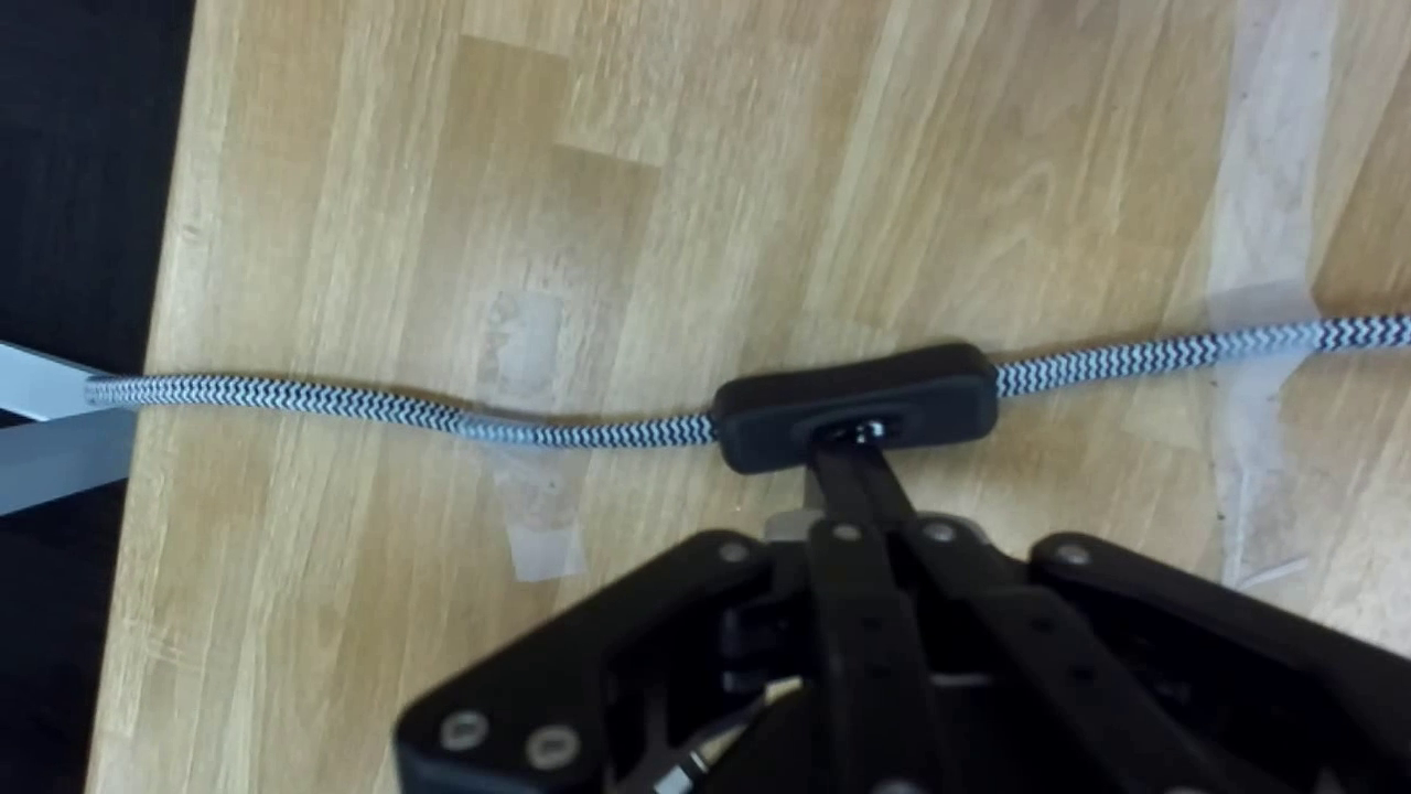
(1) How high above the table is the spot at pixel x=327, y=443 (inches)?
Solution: Around 0.0 inches.
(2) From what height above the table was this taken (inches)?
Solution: Around 7.1 inches.
